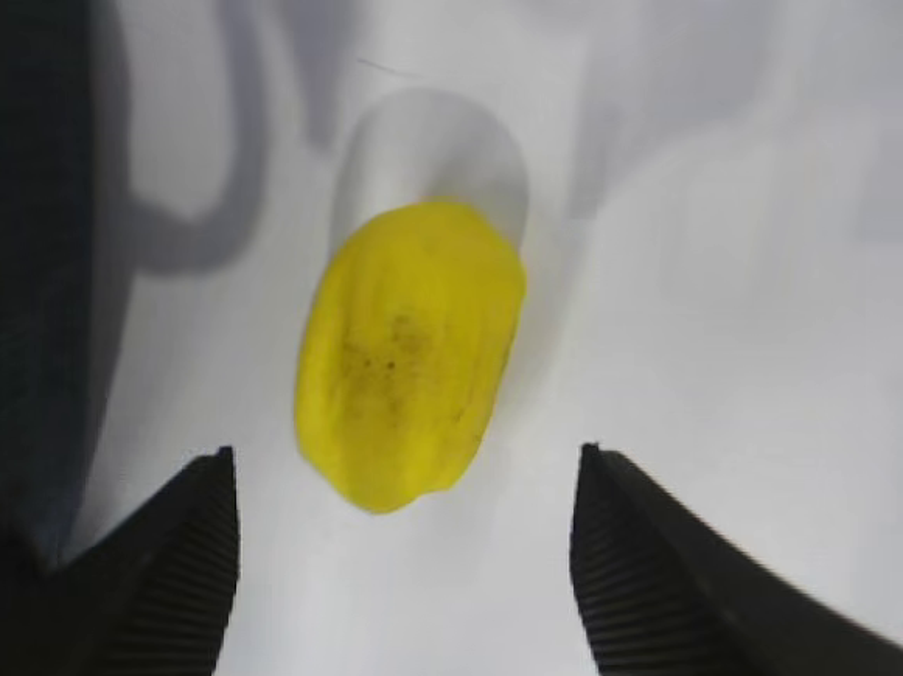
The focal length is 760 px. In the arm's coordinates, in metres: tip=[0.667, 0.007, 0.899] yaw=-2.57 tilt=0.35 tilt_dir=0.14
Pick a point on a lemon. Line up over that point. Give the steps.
Lemon: at (409, 375)
Going straight down, the gripper lands at: (432, 455)
Gap right in the picture ≈ -0.004 m
Gap up in the picture ≈ 0.016 m
Picture right, in the arm's axes = (cos(yaw), sin(yaw)) = (cos(-2.57), sin(-2.57)) = (-0.841, -0.541)
Picture up, in the arm's axes = (-sin(yaw), cos(yaw)) = (0.541, -0.841)
Move = gap right · picture right + gap up · picture up = -0.004 · (-0.841, -0.541) + 0.016 · (0.541, -0.841) = (0.012, -0.011) m
Goal = tip + move = (0.667, 0.007) + (0.012, -0.011) = (0.679, -0.004) m
Length of the move = √(0.012² + (-0.011)²) = 0.016 m
Already lined up (within 0.02 m)? 0.016 < 0.02, so yes
